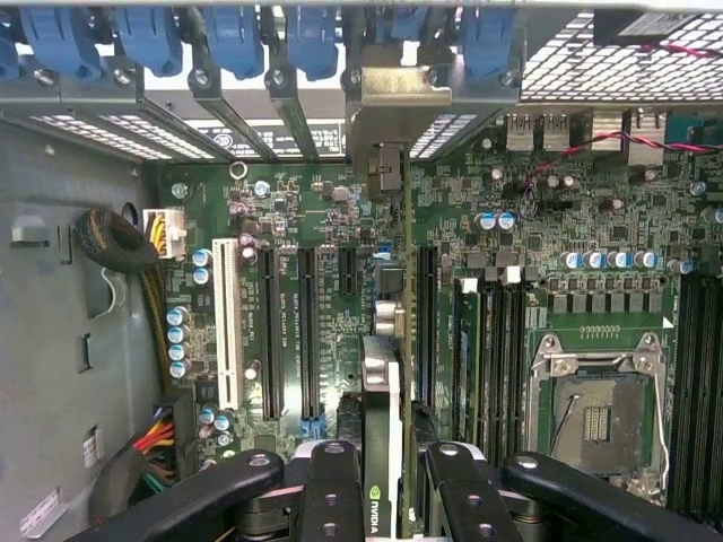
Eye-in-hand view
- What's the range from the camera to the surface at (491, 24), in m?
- The range from the camera to the surface at (491, 24) is 0.103 meters.
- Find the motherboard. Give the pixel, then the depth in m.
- (305, 213), 0.229 meters
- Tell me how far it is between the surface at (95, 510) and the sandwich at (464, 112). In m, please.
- I can't tell, because I don't see any sandwich.
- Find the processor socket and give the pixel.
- (598, 412)
